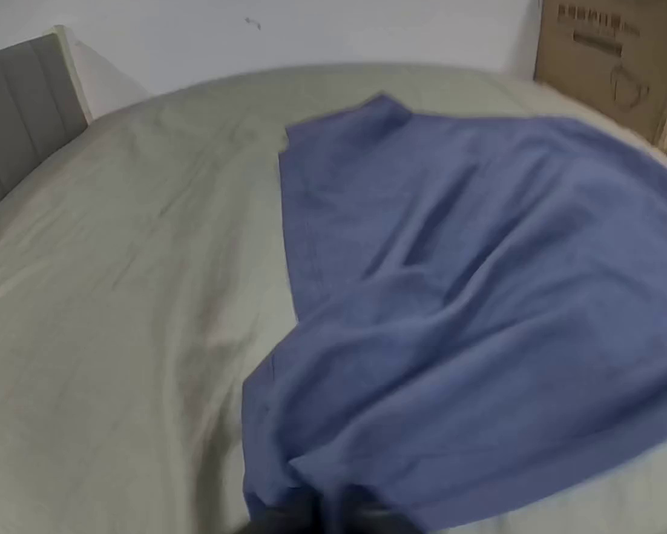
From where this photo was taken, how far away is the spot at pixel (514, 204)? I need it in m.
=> 0.256 meters
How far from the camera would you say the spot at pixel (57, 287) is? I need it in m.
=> 0.231 meters
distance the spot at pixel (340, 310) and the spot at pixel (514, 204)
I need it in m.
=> 0.181 meters
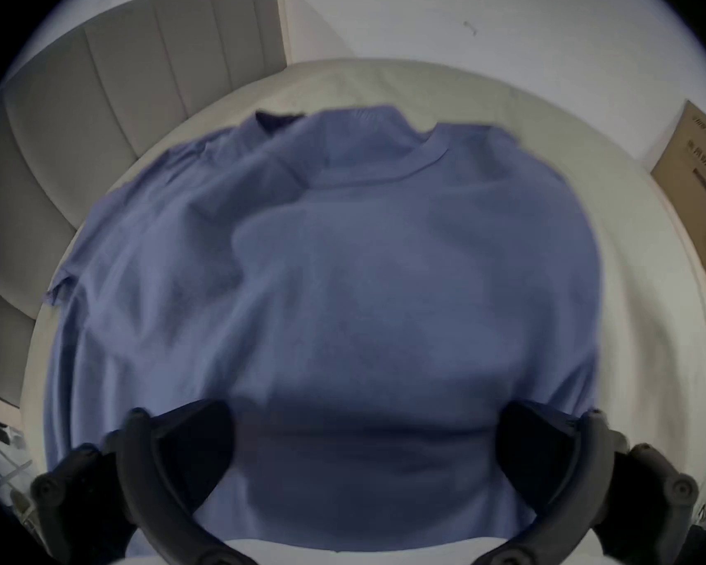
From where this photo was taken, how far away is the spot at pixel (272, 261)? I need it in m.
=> 0.104 meters
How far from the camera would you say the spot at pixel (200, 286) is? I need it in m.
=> 0.101 meters
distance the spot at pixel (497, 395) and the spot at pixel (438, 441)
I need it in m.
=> 0.029 meters
